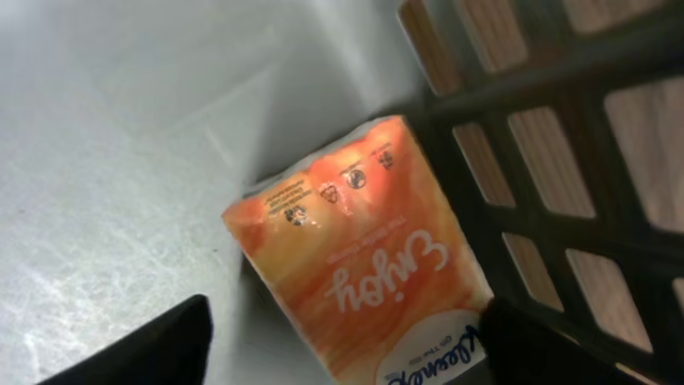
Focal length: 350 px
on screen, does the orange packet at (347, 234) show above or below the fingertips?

The orange packet at (347, 234) appears above the fingertips in the image.

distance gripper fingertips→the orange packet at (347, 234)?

That's about 2.6 centimetres.

